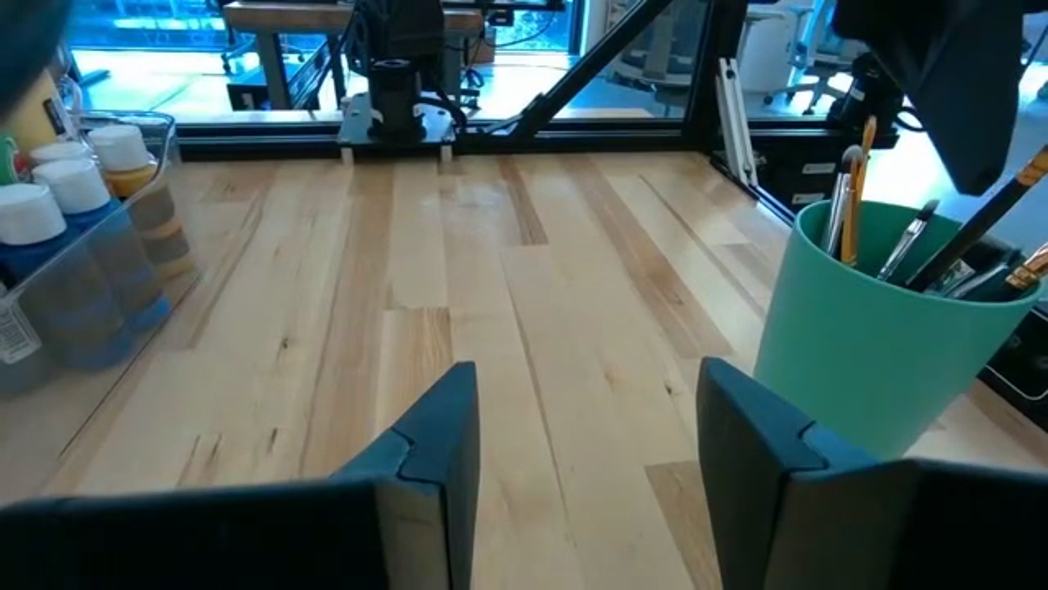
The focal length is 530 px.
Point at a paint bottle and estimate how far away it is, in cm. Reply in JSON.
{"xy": [92, 212], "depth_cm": 28.4}
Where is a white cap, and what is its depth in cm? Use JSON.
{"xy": [30, 213], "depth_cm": 25.2}
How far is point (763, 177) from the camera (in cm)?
67.3
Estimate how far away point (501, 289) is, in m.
0.384
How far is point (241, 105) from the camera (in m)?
2.224
